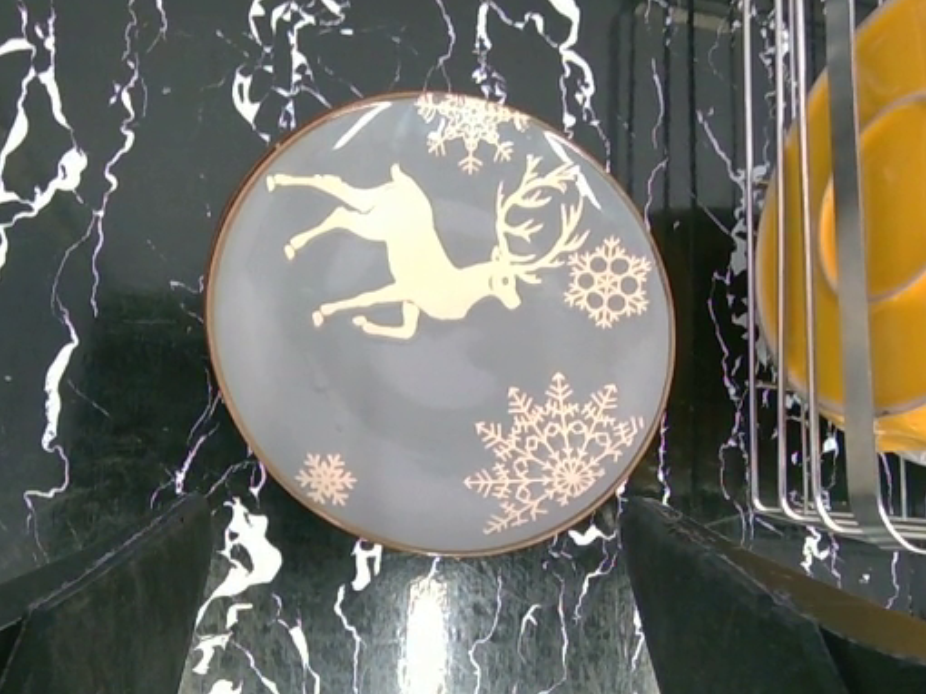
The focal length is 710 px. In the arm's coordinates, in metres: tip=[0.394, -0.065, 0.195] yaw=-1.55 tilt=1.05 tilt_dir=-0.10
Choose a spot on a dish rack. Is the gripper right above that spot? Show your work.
Dish rack: pixel (817, 475)
Spot straight below the gripper: (350, 535)
Offset right in the picture ≈ 0.186 m
Offset up in the picture ≈ 0.026 m
Picture right, in the arm's axes = (cos(yaw), sin(yaw)) = (cos(-1.55), sin(-1.55)) = (0.021, -1.000)
Picture up, in the arm's axes = (-sin(yaw), cos(yaw)) = (1.000, 0.021)
Move = offset right * picture right + offset up * picture up = 0.186 * (0.021, -1.000) + 0.026 * (1.000, 0.021) = (0.030, -0.185) m
Goal = tip + move = (0.394, -0.065) + (0.030, -0.185) = (0.424, -0.250) m
Length of the move = sqrt(0.030^2 + (-0.185)^2) = 0.187 m
Lined up (within 0.02 m)? 0.187 >= 0.02, so no
